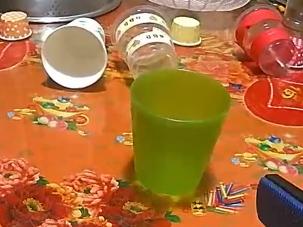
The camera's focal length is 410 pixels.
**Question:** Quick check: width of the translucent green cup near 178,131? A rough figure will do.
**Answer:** about 63 millimeters

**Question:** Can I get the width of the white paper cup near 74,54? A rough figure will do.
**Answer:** about 73 millimeters

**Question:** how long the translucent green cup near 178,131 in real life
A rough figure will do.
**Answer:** about 102 millimeters

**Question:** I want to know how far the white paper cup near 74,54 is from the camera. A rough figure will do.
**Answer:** about 439 millimeters

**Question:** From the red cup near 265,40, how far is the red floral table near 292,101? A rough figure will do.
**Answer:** about 82 millimeters

